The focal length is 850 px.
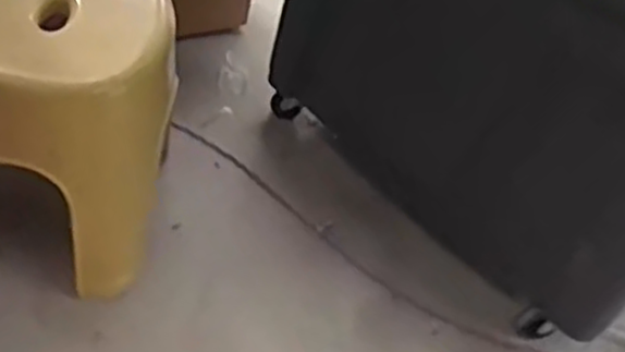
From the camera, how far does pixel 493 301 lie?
1.059 meters

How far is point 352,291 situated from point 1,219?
0.430 m

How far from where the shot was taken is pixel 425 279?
1.082 meters

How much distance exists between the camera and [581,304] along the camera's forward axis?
968 millimetres

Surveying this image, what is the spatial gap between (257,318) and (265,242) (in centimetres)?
12.8

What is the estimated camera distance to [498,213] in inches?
40.74

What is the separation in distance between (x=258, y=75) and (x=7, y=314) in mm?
530

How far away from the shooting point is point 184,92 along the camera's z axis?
4.146 feet

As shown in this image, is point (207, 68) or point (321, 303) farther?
point (207, 68)

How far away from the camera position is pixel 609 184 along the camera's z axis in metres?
0.916

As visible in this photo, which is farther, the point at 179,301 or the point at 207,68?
the point at 207,68

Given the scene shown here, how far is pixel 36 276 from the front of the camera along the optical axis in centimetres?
90.8

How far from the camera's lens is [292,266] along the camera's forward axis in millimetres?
1063

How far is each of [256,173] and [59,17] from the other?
37.8 centimetres

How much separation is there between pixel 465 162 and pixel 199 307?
361 mm

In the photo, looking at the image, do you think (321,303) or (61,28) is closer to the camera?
(61,28)

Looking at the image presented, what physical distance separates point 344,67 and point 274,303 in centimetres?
34.0

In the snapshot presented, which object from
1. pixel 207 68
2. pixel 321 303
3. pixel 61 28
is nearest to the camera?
pixel 61 28

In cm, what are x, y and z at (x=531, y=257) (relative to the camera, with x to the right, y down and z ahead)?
(24.1, 9.1, 101.0)

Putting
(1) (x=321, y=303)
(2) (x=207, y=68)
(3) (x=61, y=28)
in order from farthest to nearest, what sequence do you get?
(2) (x=207, y=68) > (1) (x=321, y=303) > (3) (x=61, y=28)

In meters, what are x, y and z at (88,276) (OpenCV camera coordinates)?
(-0.248, 0.112, 0.916)

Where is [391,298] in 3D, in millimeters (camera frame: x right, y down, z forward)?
(91, 147, 1054)

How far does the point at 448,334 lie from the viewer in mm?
1024
